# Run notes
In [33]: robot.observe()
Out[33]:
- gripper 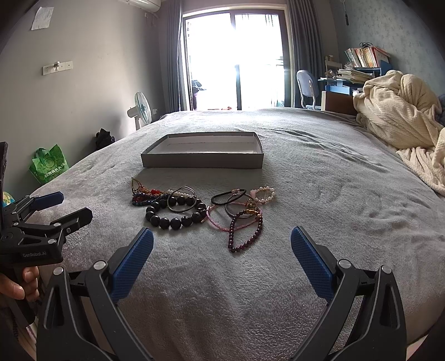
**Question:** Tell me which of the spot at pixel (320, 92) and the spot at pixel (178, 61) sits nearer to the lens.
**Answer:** spot at pixel (320, 92)

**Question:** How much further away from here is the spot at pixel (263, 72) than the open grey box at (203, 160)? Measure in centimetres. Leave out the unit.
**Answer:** 192

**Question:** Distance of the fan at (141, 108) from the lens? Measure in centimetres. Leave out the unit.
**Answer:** 169

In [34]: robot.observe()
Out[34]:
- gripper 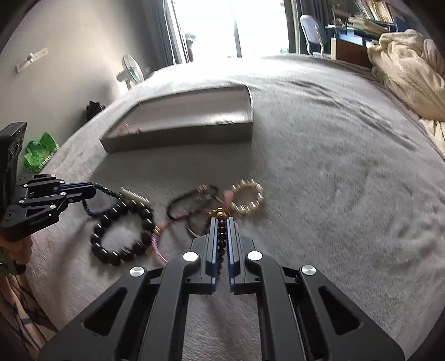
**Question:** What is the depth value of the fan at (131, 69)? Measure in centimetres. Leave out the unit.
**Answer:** 133

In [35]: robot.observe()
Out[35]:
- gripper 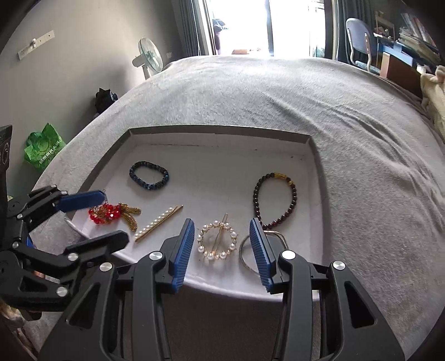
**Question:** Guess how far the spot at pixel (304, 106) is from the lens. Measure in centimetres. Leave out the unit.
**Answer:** 31

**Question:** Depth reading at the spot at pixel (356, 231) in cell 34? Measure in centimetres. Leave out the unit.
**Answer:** 13

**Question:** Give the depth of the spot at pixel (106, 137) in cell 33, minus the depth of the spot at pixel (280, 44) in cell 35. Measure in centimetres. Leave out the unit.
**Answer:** -36

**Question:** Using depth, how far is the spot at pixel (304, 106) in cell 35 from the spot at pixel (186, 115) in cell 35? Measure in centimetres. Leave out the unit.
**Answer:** 25

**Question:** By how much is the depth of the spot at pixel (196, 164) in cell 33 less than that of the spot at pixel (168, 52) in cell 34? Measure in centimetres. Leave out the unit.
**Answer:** 148

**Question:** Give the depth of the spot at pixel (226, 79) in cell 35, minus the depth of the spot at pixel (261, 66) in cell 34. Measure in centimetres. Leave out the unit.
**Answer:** -19

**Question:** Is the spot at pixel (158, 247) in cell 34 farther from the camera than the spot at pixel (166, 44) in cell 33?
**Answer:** no

